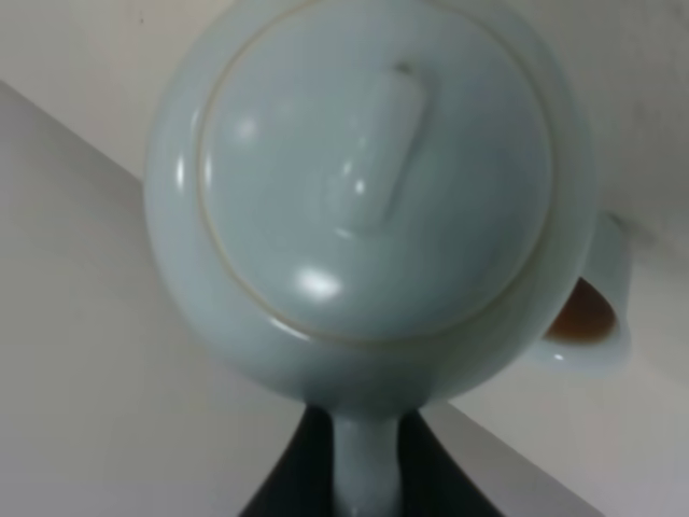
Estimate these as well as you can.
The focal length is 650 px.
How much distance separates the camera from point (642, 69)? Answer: 7.2 inches
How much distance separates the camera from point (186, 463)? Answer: 15.6 inches
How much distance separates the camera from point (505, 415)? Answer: 14.1 inches
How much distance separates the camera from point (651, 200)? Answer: 8.4 inches
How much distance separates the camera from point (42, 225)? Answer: 17.6 inches
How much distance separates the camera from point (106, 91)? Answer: 15.1 inches
